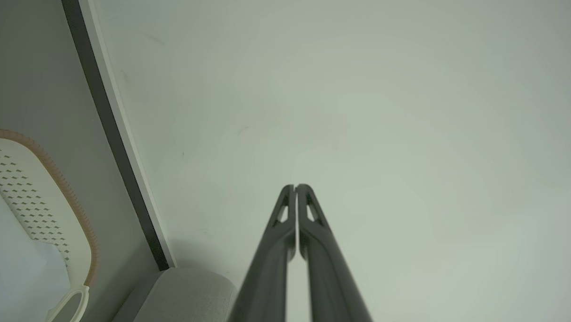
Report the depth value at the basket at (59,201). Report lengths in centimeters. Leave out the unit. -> 35.8
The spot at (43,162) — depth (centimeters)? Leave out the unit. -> 32.3
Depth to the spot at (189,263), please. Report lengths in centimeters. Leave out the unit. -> 82.2
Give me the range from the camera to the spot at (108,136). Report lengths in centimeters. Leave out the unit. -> 61.9
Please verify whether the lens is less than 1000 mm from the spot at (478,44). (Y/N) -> Y
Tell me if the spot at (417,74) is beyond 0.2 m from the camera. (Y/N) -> Y
